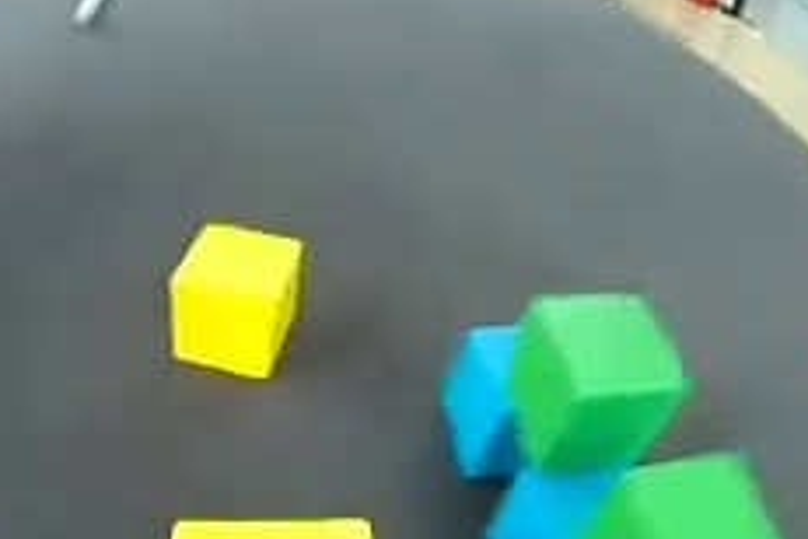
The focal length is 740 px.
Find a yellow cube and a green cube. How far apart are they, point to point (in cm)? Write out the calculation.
Yellow cube: pixel (232, 292), depth ≈ 20.3 cm
Green cube: pixel (599, 379), depth ≈ 14.7 cm
Offset across the image ≈ 8.5 cm
Depth offset = 20.3 - 14.7 = 5.6 cm
Distance = √(offset across the image² + depth offset²) = √(8.5² + 5.6²) = 10.2 cm
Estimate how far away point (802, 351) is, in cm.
24.6
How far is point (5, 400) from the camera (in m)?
0.208
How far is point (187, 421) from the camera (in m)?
0.207
